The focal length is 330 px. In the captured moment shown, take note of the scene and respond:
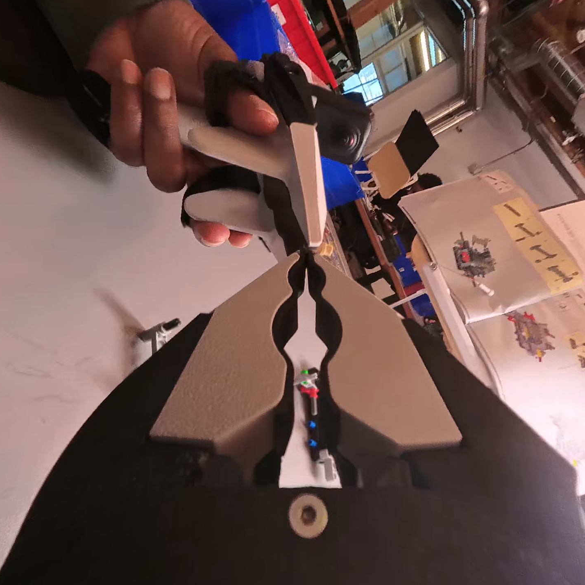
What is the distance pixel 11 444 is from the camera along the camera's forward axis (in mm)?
123

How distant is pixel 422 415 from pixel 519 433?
18 millimetres

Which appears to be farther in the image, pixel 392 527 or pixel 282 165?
pixel 282 165

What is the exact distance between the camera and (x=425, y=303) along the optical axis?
191.6 centimetres

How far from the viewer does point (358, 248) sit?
1974mm

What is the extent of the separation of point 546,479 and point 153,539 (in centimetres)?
6.5

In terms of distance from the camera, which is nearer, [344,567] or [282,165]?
[344,567]

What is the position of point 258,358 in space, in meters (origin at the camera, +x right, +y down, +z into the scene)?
(-0.008, 0.016, 0.083)

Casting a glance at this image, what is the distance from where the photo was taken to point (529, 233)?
500 millimetres

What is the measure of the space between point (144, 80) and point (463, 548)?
0.692ft

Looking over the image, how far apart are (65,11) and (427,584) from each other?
0.887ft

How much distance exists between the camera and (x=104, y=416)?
0.071m

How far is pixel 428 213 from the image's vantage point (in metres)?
0.542

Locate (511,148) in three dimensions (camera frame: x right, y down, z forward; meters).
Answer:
(3.017, -1.978, 4.309)

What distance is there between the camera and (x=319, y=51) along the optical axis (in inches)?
29.29

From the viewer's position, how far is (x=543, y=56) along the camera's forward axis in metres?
3.051

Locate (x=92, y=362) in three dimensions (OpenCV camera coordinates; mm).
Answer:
(-92, 32, 159)

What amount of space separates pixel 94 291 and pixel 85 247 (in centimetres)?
2.5

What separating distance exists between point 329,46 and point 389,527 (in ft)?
12.448

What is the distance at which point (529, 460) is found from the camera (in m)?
0.059
